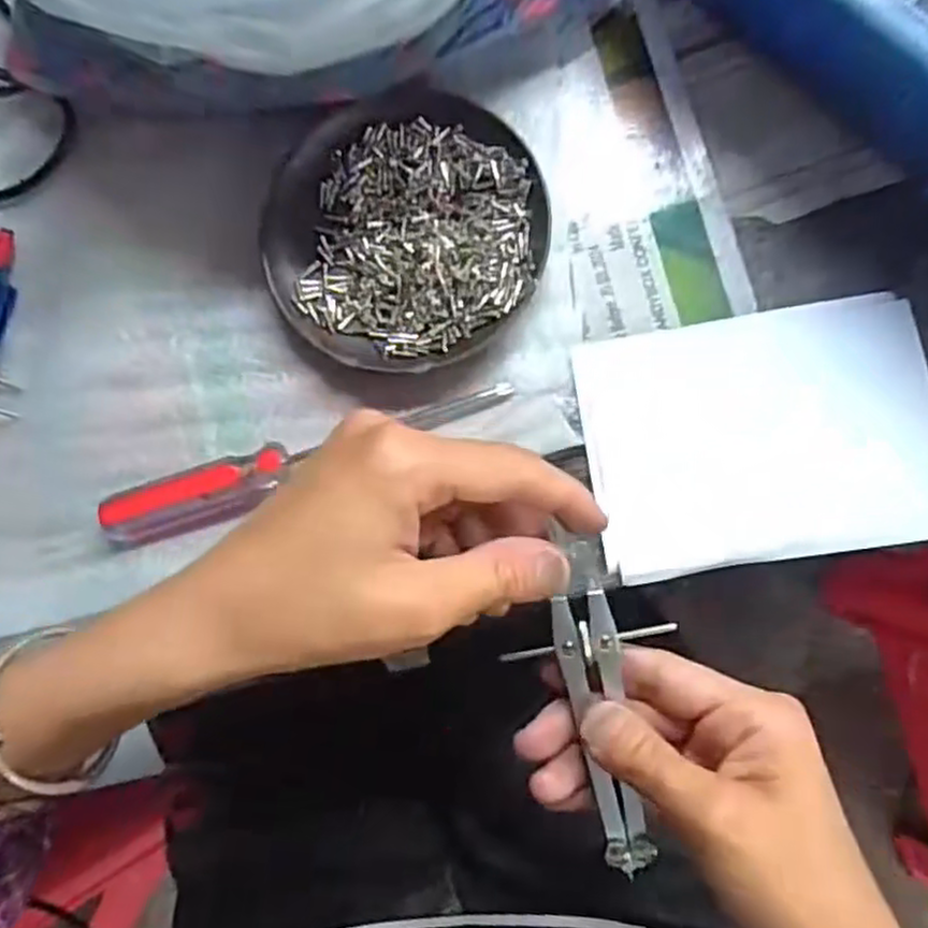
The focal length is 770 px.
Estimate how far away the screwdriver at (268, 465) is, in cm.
32.1
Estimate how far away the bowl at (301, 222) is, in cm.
32.8
